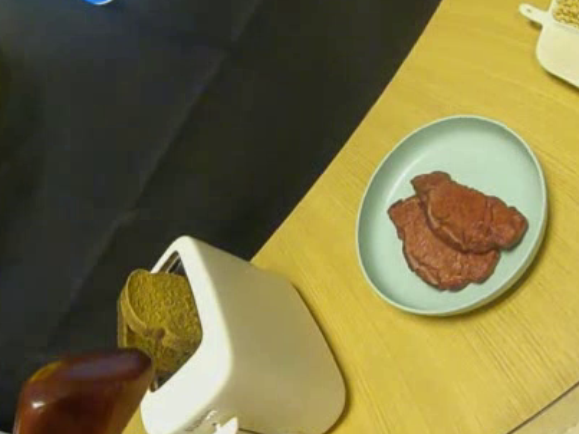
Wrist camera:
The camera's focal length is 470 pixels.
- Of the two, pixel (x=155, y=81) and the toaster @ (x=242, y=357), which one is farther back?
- Pixel (x=155, y=81) is further.
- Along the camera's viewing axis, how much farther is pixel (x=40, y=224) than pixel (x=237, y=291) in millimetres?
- I'd say 193 mm.
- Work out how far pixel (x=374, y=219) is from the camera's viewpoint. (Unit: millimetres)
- That's 512 mm.
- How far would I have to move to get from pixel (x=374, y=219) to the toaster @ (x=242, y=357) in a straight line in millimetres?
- Just about 245 mm.
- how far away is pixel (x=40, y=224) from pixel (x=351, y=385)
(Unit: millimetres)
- Approximately 512 mm.
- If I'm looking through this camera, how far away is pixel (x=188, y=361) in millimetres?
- I'd say 366 mm.
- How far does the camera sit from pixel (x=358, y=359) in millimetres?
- It's roughly 451 mm from the lens.
